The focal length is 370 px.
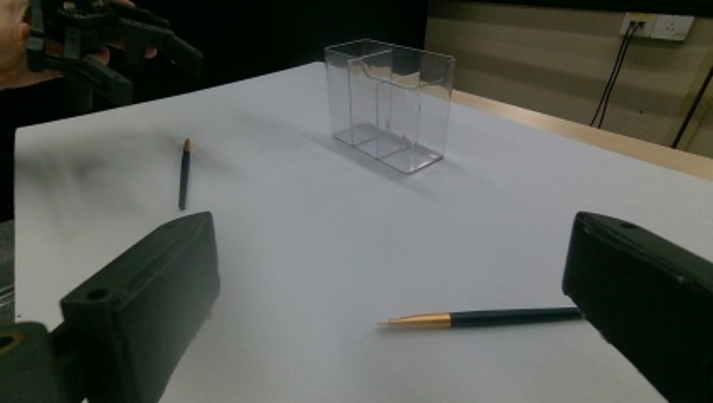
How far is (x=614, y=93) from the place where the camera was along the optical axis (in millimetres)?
1239

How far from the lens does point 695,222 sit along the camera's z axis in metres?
0.28

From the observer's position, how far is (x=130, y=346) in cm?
5.7

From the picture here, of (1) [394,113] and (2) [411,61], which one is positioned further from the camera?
(2) [411,61]

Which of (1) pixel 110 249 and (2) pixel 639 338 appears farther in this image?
(1) pixel 110 249

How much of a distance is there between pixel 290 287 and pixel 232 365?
0.06m

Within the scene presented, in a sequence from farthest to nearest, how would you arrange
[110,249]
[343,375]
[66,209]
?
[66,209] → [110,249] → [343,375]

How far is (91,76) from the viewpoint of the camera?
288mm

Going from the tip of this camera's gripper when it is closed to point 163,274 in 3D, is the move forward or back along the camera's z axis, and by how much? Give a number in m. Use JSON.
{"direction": "back", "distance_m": 0.047}

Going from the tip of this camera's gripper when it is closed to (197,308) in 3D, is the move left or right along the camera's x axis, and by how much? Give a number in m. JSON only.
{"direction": "left", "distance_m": 0.042}

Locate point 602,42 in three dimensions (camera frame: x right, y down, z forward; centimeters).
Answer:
(81.7, -52.3, 119.9)

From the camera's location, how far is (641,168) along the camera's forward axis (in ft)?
1.14

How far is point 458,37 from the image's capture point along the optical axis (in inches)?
61.25

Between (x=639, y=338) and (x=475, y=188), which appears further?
(x=475, y=188)

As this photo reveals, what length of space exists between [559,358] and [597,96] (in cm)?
138.4

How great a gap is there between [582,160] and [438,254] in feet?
0.70

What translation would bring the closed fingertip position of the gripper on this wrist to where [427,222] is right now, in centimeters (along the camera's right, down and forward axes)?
(4.9, 1.1, 17.9)

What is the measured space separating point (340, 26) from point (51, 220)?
1075 millimetres

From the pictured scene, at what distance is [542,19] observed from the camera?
1298 millimetres

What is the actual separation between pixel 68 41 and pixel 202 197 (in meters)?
0.16

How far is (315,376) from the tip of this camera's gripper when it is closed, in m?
0.12

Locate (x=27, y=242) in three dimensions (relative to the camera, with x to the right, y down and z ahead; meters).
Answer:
(-0.264, 0.034, 0.292)

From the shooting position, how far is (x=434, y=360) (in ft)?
0.64

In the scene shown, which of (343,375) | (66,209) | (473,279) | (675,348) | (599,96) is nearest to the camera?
(675,348)

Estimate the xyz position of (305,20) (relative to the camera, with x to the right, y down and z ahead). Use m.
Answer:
(-0.154, -0.546, 1.104)

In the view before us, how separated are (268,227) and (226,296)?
0.07 metres

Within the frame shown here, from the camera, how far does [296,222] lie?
30.0 cm
